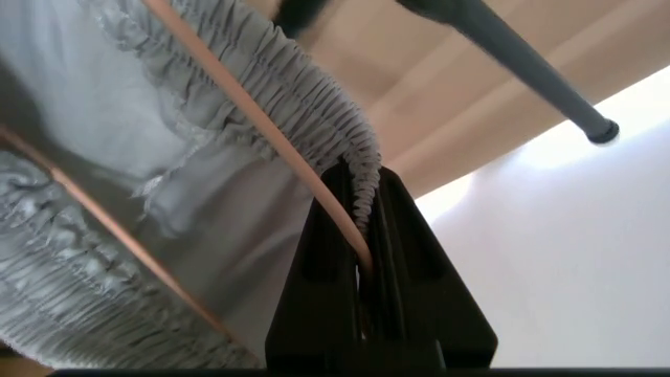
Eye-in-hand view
Depth to the spot at pixel (485, 67), please. In m, please.
0.618 m

